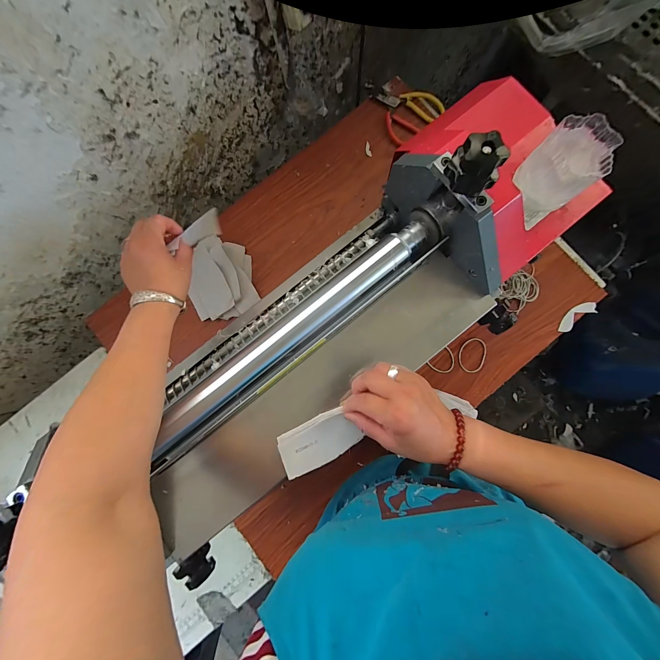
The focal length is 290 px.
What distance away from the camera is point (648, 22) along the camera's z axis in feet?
1.708

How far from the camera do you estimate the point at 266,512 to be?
533 millimetres

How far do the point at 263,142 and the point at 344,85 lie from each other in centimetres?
25.6

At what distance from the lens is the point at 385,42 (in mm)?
680

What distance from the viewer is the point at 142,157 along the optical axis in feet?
1.624

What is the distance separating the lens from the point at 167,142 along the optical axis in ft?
1.657

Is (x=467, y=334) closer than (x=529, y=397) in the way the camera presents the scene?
Yes

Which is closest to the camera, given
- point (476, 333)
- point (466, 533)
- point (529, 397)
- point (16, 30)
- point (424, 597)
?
point (424, 597)

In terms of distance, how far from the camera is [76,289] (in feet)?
2.015

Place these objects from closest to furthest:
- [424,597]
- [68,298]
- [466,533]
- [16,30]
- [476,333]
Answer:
[424,597] → [466,533] → [16,30] → [476,333] → [68,298]

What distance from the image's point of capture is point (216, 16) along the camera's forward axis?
415 millimetres

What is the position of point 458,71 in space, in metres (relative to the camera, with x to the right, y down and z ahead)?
(0.466, -0.935, 1.048)

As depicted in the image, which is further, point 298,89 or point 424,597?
point 298,89

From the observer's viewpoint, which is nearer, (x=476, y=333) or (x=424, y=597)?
(x=424, y=597)

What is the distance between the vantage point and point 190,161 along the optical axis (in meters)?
0.567

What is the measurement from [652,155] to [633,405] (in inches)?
45.25

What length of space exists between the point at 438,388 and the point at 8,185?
0.729 meters

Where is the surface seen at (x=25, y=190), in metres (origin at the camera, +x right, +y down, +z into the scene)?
(-0.440, -0.202, 0.419)

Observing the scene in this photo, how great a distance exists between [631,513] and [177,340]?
647mm

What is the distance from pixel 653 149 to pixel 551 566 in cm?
75.7

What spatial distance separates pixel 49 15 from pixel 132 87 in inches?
4.09

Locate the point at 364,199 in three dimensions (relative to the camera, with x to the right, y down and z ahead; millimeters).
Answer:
(70, -263, 585)

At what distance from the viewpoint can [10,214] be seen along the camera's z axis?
0.430 meters
